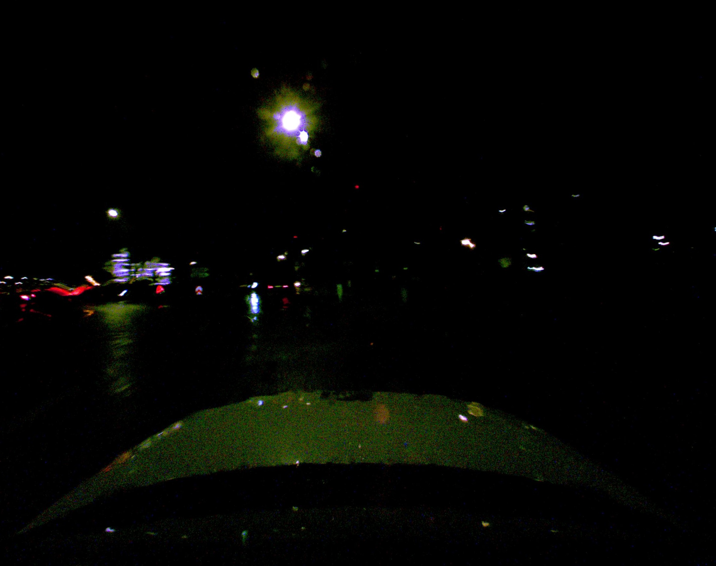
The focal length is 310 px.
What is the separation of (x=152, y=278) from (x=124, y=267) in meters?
2.64

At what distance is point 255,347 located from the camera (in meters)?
6.90

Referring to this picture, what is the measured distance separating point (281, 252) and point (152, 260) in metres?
15.1

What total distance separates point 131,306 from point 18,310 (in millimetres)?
13752

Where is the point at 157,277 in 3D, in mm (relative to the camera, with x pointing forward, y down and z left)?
(31404, -576, 21267)

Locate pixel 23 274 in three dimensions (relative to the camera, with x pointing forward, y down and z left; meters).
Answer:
(40.44, -1.12, 46.70)

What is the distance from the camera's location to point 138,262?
3038 cm

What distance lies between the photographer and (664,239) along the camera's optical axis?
19.4 m

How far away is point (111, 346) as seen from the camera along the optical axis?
7.57 m

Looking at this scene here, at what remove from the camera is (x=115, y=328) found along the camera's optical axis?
428 inches

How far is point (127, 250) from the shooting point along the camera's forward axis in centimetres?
2984

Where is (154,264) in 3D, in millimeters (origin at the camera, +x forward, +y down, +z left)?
(31249, -1877, 21456)

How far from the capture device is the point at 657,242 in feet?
64.2

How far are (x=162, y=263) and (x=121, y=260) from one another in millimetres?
3558

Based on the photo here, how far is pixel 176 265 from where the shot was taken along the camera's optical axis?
27.1m

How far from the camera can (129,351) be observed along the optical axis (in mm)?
6747
